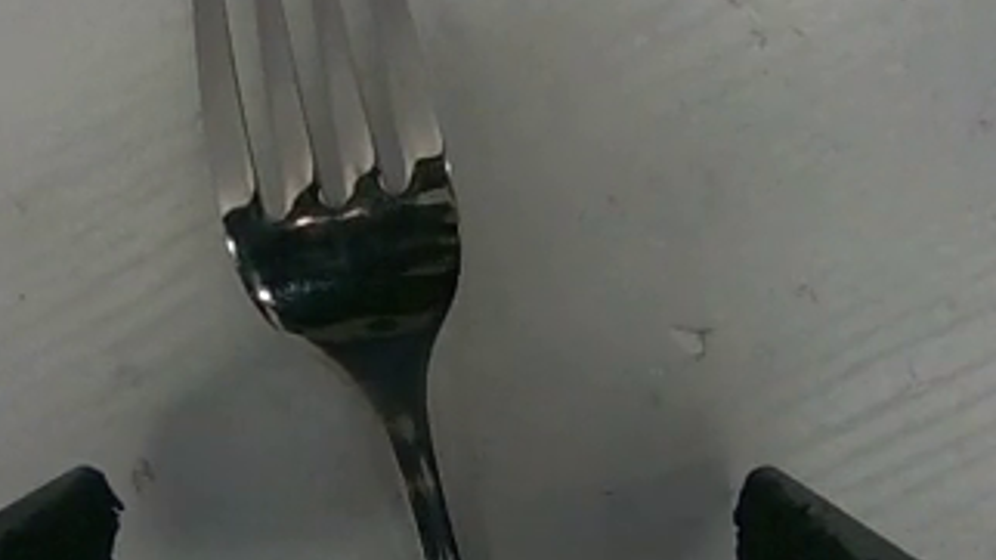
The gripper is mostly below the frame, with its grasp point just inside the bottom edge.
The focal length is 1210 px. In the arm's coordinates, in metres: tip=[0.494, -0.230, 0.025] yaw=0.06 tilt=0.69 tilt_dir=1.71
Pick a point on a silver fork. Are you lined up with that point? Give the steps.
Silver fork: at (357, 227)
Spot straight below the gripper: (417, 526)
Offset right in the image ≈ -0.006 m
Offset up in the image ≈ 0.039 m
Image right, in the arm's axes = (cos(yaw), sin(yaw)) = (cos(0.06), sin(0.06)) = (0.998, 0.060)
Image up, in the arm's axes = (-sin(yaw), cos(yaw)) = (-0.060, 0.998)
Move = offset right * image right + offset up * image up = -0.006 * (0.998, 0.060) + 0.039 * (-0.060, 0.998) = (-0.008, 0.039) m
Goal = tip + move = (0.494, -0.230) + (-0.008, 0.039) = (0.486, -0.191) m
Length of the move = sqrt((-0.008)^2 + 0.039^2) = 0.040 m
Lined up (within 0.02 m)? 0.040 >= 0.02, so no
